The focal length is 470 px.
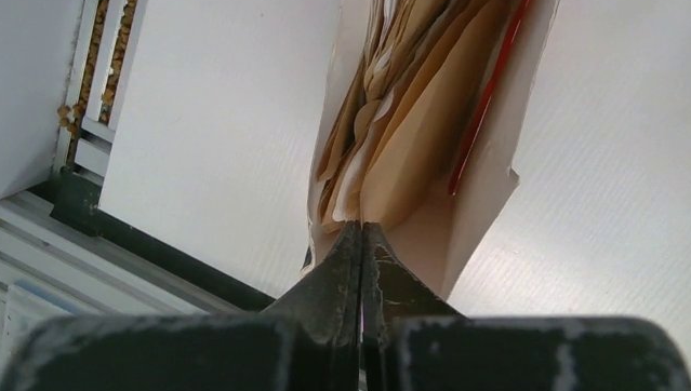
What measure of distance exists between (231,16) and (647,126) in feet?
0.795

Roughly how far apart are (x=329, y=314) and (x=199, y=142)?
0.253 m

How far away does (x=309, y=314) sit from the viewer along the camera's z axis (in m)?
0.077

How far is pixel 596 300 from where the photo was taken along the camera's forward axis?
0.939 feet

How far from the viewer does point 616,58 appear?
233mm

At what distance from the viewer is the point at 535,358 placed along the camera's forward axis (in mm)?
32

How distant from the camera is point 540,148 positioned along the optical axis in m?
0.259

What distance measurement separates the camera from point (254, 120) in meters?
0.293

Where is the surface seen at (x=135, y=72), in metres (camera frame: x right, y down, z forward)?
(-0.134, -0.079, 0.299)

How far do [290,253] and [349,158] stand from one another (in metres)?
0.168

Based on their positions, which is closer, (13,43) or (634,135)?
(634,135)

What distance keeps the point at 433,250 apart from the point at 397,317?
0.147 meters

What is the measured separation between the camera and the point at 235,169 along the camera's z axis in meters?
0.309

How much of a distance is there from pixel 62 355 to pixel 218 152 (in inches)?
11.14

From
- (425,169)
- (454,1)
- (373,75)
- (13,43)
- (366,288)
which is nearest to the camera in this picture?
(366,288)

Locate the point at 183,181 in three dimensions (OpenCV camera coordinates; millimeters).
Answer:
(-110, -9, 321)

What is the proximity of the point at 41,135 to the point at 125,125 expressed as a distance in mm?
113

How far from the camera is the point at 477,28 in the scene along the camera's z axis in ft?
0.676

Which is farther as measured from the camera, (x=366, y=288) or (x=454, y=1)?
(x=454, y=1)

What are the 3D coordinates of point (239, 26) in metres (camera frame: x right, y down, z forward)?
(-0.062, -0.100, 0.273)

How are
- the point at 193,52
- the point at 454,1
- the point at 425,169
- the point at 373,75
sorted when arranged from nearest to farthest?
1. the point at 373,75
2. the point at 454,1
3. the point at 425,169
4. the point at 193,52

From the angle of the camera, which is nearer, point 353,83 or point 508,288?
point 353,83

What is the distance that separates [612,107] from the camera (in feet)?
0.796
